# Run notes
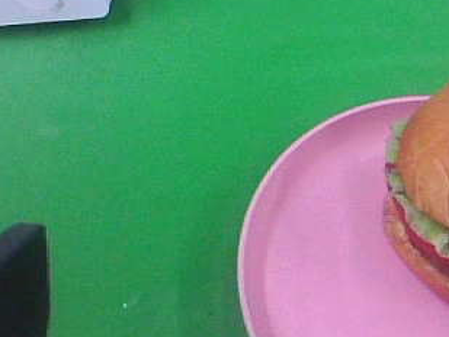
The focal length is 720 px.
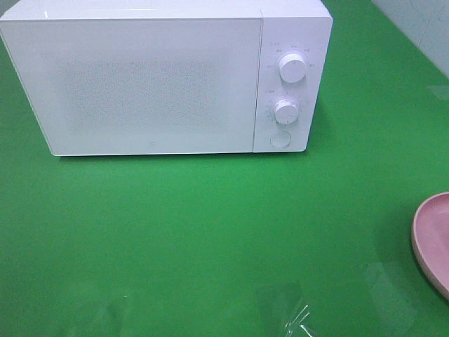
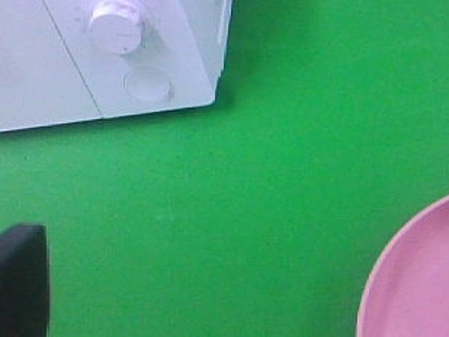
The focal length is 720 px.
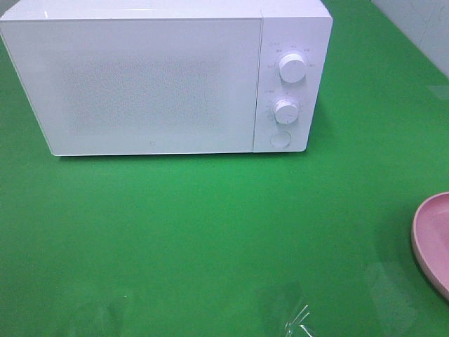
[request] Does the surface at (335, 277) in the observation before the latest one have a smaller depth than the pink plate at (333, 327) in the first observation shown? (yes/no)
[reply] No.
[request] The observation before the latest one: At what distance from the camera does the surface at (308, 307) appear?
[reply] 451mm.
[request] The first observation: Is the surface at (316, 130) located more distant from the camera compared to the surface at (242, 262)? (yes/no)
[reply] Yes.
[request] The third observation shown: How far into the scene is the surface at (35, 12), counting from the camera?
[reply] 505mm.
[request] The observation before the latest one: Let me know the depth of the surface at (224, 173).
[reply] 537mm.
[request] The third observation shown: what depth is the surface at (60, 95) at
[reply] 564mm.
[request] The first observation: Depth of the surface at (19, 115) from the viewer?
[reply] 504mm.
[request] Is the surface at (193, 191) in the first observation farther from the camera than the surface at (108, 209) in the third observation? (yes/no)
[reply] No.
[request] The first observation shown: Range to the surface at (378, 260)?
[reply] 401mm.
